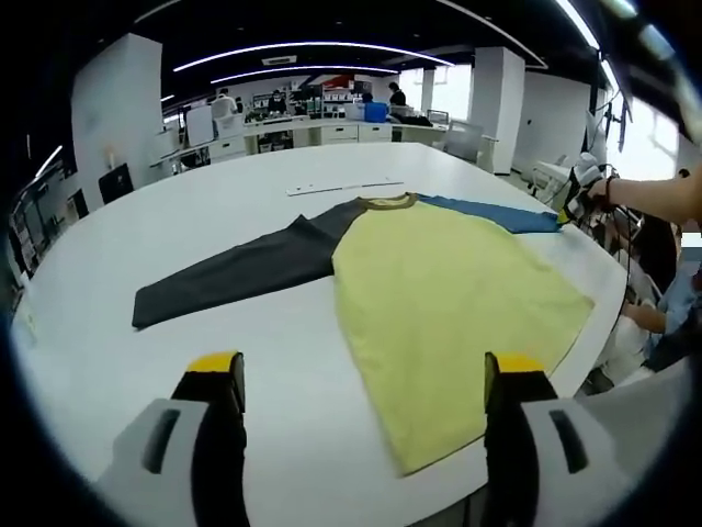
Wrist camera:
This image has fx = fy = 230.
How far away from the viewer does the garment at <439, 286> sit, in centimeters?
Approximately 27.0 cm.
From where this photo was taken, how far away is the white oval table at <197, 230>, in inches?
Approximately 14.6 in.
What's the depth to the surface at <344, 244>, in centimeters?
Approximately 33.1 cm.
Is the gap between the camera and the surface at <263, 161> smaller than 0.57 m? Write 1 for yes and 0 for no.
0
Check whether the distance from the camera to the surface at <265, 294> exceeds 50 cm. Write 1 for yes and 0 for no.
0
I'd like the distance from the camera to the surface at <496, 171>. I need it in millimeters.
Approximately 3693 mm.
